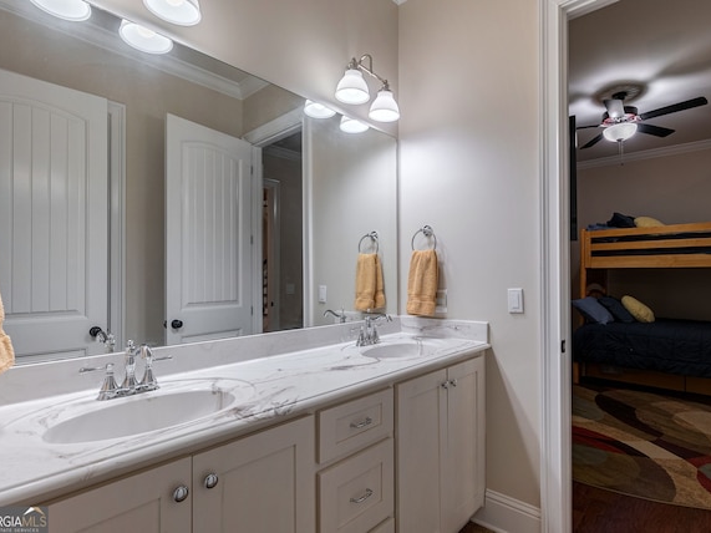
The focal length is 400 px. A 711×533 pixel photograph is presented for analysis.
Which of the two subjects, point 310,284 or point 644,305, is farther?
point 644,305

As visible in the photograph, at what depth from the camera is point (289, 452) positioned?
1.03 metres

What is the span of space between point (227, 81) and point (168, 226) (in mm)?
604

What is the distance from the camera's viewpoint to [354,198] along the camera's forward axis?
213 centimetres

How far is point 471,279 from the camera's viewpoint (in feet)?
6.36

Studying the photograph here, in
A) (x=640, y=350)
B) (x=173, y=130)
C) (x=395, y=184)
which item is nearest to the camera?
(x=173, y=130)

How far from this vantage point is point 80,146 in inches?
47.7

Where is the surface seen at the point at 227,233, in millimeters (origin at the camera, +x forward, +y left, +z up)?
(1588, 500, 129)

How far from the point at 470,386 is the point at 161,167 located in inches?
58.6

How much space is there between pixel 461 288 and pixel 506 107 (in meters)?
0.87

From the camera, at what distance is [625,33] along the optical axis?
8.02 ft

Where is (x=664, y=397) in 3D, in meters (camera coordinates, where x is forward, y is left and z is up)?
(3.55, -2.79, -1.19)

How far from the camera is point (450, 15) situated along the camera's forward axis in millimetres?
2039

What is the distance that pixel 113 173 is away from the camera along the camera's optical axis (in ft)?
4.22

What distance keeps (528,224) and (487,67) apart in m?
0.79

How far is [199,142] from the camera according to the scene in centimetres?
152

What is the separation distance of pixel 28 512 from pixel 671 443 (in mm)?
3320

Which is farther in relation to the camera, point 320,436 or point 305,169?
point 305,169

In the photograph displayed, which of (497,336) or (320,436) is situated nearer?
(320,436)

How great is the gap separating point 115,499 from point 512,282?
62.7 inches

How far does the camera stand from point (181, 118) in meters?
1.47

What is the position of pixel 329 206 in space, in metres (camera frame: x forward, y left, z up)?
(2.03, 0.13, 0.30)

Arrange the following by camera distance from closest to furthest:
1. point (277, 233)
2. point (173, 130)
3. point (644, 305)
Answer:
point (173, 130), point (277, 233), point (644, 305)
